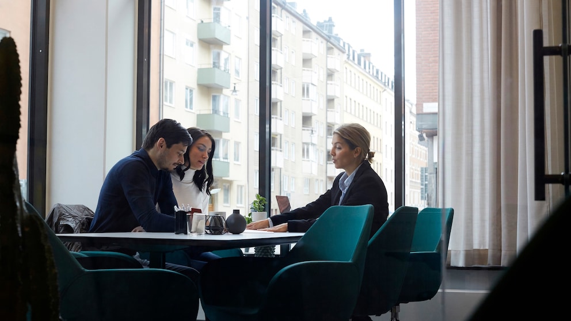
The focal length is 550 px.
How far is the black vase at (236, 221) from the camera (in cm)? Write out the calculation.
Edge pixels: (236, 209), (236, 234)
True size ≈ 10.8 cm
Apparent size = 234 - 209 = 25 px
Distance = focal length * true size / apparent size = 550 * 10.8 / 25 = 237.6 cm
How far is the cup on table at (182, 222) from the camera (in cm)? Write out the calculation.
Edge pixels: (181, 210), (181, 234)
True size ≈ 9.7 cm
Apparent size = 234 - 210 = 24 px
Distance = focal length * true size / apparent size = 550 * 9.7 / 24 = 222.3 cm
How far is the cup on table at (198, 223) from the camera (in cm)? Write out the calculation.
Edge pixels: (199, 213), (197, 234)
True size ≈ 8.9 cm
Apparent size = sqrt((199 - 197)^2 + (234 - 213)^2) = 21 px
Distance = focal length * true size / apparent size = 550 * 8.9 / 21 = 233.1 cm
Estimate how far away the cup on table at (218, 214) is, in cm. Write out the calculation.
Edge pixels: (209, 212), (226, 217)
True size ≈ 8.2 cm
Apparent size = sqrt((226 - 209)^2 + (217 - 212)^2) = 18 px
Distance = focal length * true size / apparent size = 550 * 8.2 / 18 = 250.6 cm
